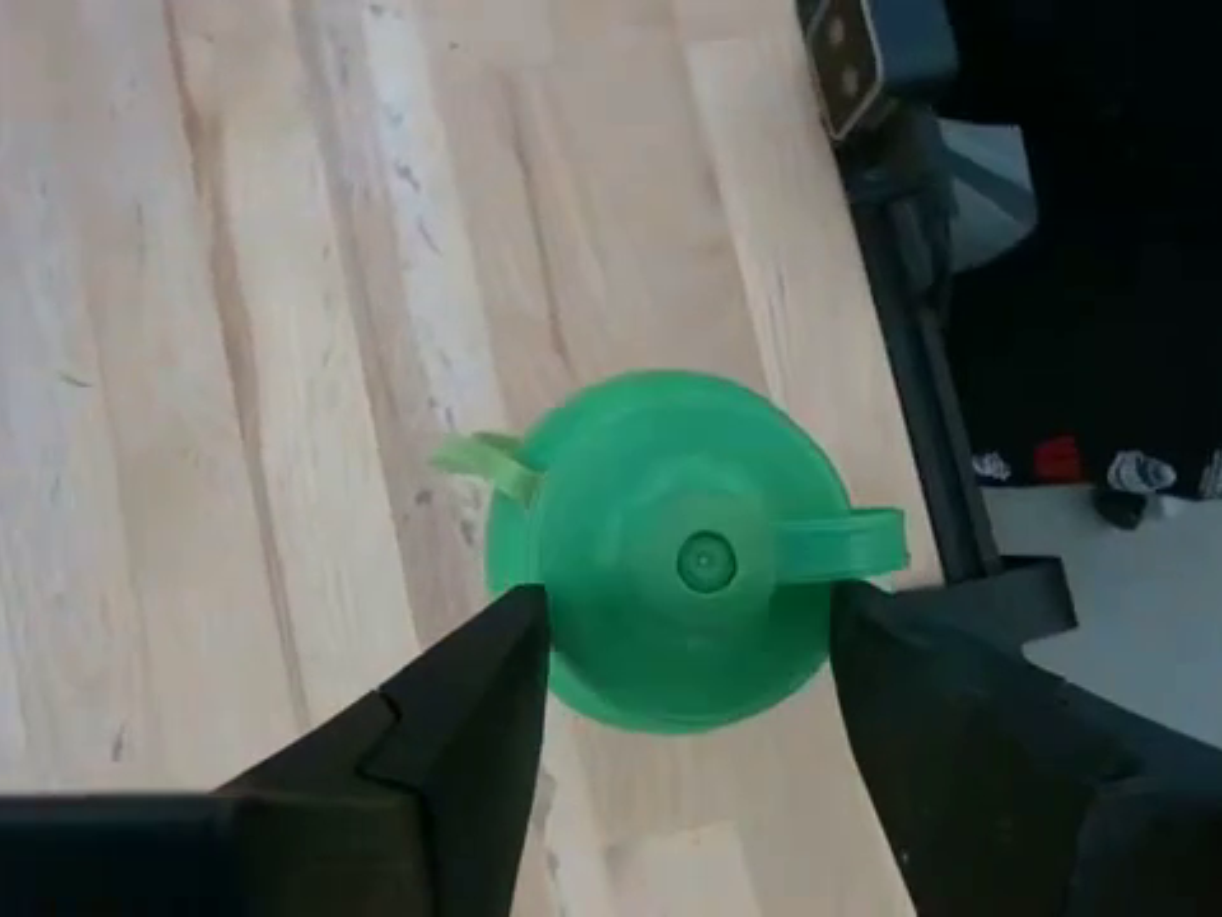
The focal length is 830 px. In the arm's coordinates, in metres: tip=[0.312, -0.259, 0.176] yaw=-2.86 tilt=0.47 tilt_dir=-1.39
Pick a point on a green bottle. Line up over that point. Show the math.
Green bottle: pixel (668, 554)
Where the gripper would land: (688, 611)
Error right in the image: about -0.003 m
Error up in the image: about 0.007 m
Image right, in the arm's axes = (cos(yaw), sin(yaw)) = (cos(-2.86), sin(-2.86)) = (-0.961, -0.278)
Image up, in the arm's axes = (-sin(yaw), cos(yaw)) = (0.278, -0.961)
Move = error right * image right + error up * image up = -0.003 * (-0.961, -0.278) + 0.007 * (0.278, -0.961) = (0.005, -0.006) m
New position = tip + move = (0.312, -0.259) + (0.005, -0.006) = (0.317, -0.265) m
Length of the move = sqrt(0.005^2 + (-0.006)^2) = 0.008 m
Lined up before moving (within 0.02 m)? 0.008 < 0.02, so yes
